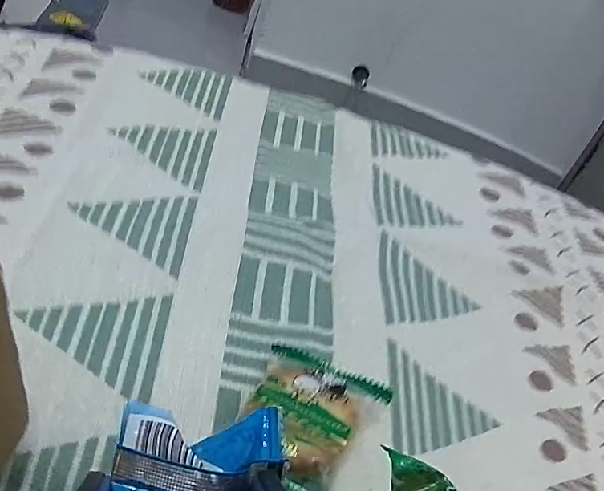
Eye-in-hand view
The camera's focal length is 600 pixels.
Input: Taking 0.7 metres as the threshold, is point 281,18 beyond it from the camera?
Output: yes
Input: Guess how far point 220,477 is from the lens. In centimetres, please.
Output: 14.1 centimetres
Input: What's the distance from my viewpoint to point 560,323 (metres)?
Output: 0.381 metres
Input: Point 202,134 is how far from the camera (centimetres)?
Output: 40.4 centimetres
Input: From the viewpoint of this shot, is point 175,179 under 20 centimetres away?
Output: no
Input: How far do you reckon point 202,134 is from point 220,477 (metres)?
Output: 0.300 metres
